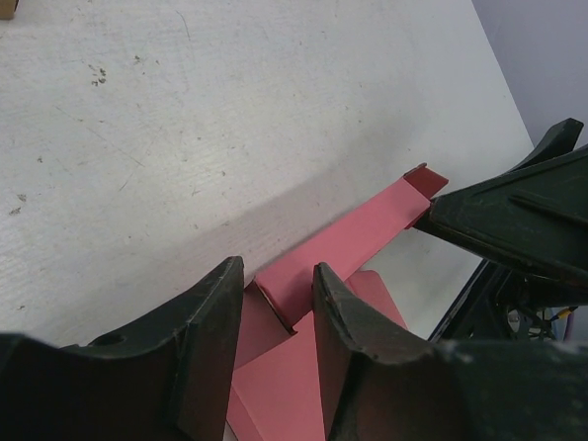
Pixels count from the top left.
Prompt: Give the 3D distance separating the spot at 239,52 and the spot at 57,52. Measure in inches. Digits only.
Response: 4.6

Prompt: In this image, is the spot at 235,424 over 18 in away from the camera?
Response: Nope

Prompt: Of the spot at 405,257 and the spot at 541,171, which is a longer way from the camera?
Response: spot at 405,257

